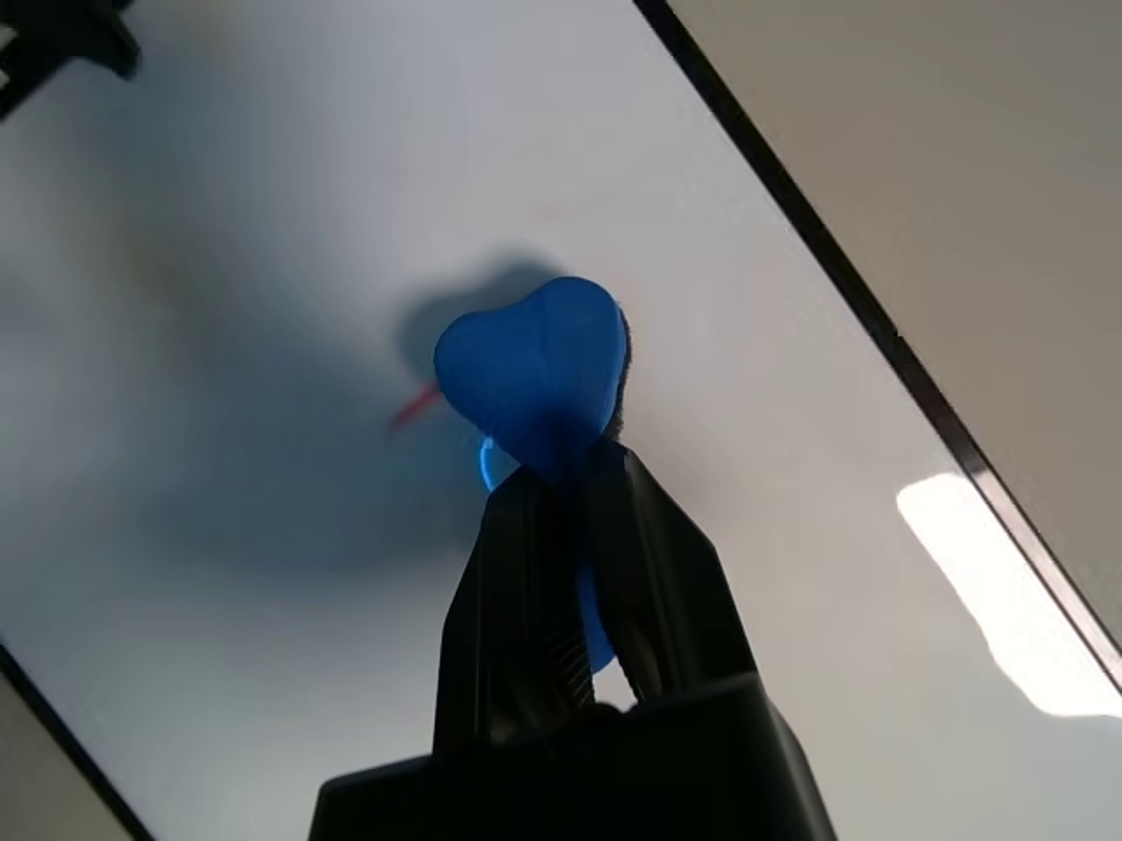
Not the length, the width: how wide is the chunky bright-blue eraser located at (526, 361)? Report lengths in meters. 0.032 meters
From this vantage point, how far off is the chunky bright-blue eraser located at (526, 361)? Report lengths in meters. 0.128 meters
